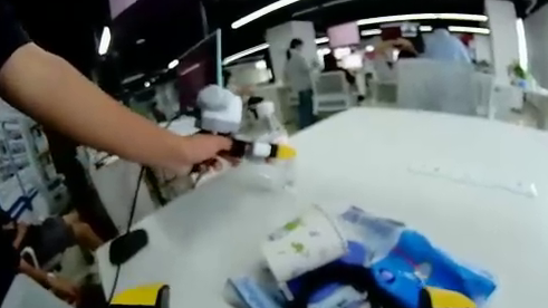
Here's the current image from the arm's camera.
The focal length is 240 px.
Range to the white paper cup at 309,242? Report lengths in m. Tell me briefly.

The camera is separated from the white paper cup at 309,242 by 0.24 meters.

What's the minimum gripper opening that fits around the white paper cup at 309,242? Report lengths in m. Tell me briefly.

The white paper cup at 309,242 is approximately 0.06 meters in width.

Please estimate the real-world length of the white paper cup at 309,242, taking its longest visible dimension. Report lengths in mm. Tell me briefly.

From one end to the other, the white paper cup at 309,242 is roughly 83 millimeters.

